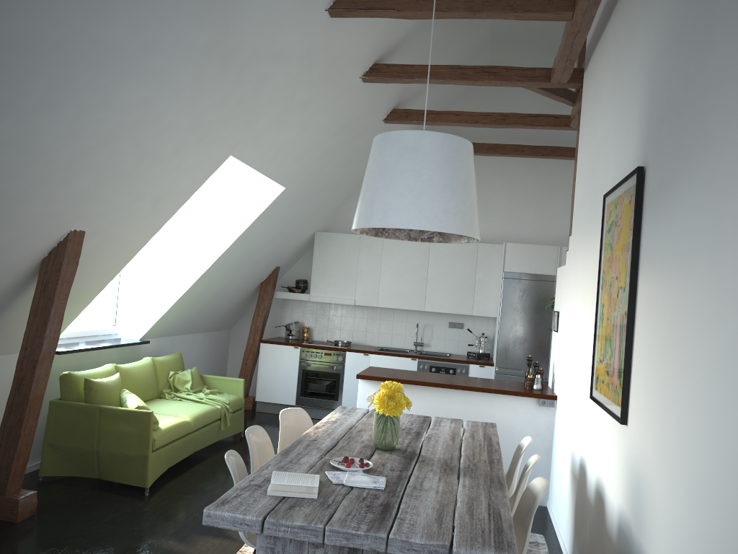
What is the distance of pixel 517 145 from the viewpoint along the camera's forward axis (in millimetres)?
7962

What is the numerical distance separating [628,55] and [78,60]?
285cm

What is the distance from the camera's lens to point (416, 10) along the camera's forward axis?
4.19 meters

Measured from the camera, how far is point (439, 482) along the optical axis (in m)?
2.94

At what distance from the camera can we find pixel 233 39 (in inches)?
149

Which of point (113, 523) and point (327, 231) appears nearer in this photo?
point (113, 523)

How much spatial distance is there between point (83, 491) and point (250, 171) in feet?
9.29

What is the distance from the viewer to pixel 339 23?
460 cm

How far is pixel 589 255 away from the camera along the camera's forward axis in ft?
14.0

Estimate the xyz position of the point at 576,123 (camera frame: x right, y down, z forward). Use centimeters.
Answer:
(190, -140, 584)

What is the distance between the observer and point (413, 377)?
5.62 m

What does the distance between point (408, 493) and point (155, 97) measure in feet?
8.42

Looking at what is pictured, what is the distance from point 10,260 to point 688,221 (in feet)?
11.9

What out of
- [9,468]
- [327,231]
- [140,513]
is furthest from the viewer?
[327,231]

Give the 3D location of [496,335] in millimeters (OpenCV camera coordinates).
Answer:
(1541, 703, 7743)

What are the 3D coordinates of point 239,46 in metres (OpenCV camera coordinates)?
(-0.79, -1.40, 3.89)

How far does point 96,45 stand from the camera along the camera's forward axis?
301 centimetres

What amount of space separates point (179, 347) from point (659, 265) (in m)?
5.96

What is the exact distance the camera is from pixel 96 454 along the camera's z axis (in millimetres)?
4812

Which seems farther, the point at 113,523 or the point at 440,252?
the point at 440,252

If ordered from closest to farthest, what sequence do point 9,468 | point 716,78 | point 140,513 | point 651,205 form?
point 716,78
point 651,205
point 9,468
point 140,513

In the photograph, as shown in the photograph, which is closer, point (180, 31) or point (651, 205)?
point (651, 205)

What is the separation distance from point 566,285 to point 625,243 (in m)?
2.20
